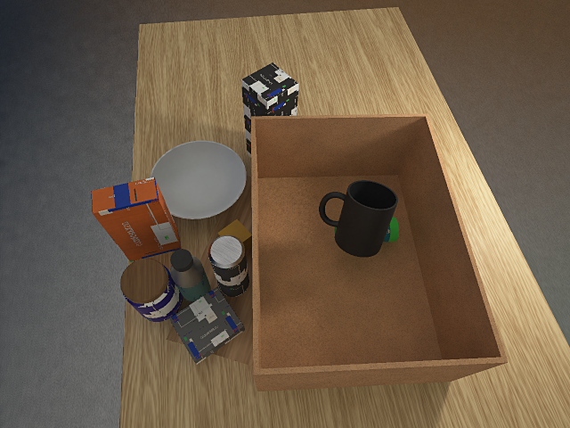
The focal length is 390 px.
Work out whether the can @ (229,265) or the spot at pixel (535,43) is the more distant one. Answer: the spot at pixel (535,43)
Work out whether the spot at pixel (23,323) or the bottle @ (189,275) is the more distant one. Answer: the spot at pixel (23,323)
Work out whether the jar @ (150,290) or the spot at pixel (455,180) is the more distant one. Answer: the spot at pixel (455,180)
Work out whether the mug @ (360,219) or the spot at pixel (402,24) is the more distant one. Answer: the spot at pixel (402,24)
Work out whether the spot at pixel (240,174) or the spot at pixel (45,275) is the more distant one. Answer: the spot at pixel (45,275)
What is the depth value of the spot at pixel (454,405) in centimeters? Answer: 58.9 centimetres
